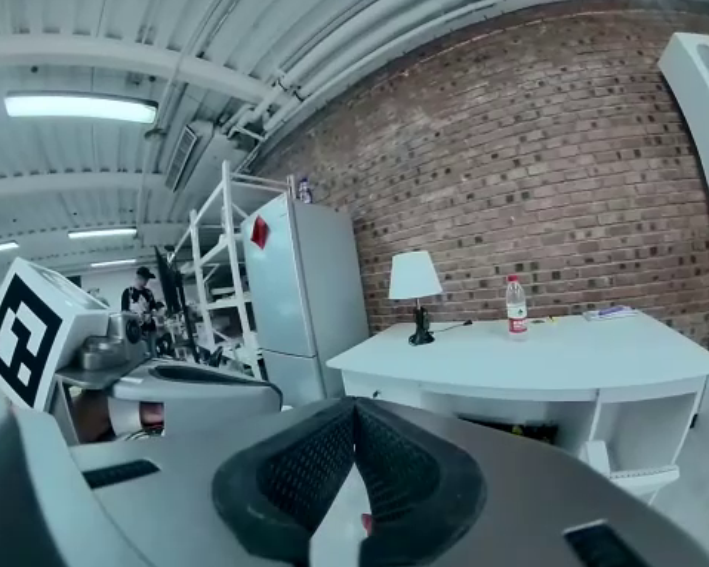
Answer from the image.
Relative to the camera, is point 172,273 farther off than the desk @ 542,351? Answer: yep
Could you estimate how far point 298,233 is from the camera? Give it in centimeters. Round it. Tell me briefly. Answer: Along the camera's viewing axis, point 298,233 is 109 cm out.
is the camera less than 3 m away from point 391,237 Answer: yep
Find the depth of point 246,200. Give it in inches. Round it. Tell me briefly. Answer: Point 246,200 has a depth from the camera of 65 in.
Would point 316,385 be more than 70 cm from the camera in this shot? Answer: yep
